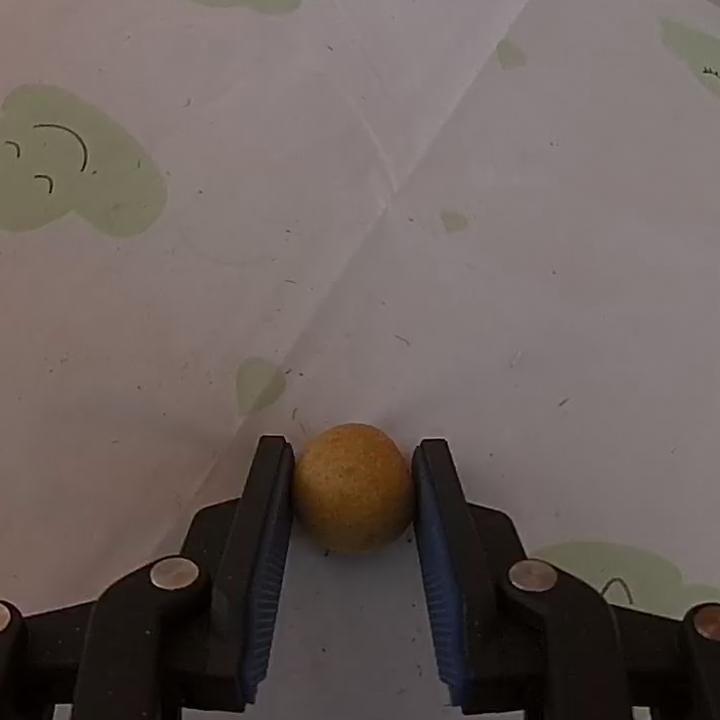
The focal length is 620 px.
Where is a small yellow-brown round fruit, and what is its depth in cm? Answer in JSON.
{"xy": [350, 481], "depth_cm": 10.9}
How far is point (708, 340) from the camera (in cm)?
14.8
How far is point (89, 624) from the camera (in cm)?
6.6
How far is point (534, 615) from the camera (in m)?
0.07
